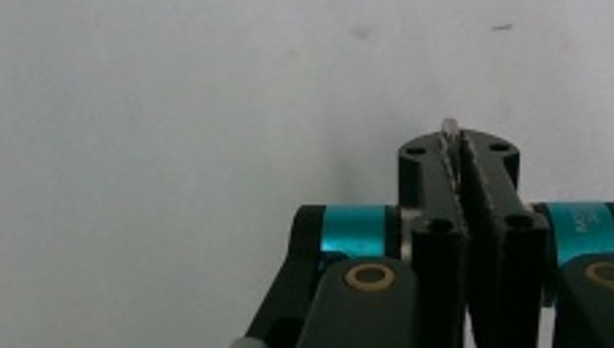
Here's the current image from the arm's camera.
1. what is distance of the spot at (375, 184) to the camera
12.3 centimetres
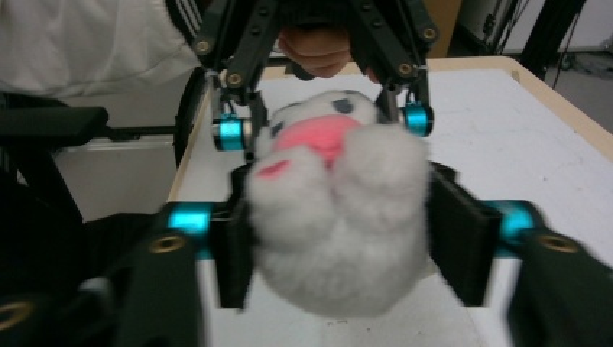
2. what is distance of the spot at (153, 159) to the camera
147.4 centimetres
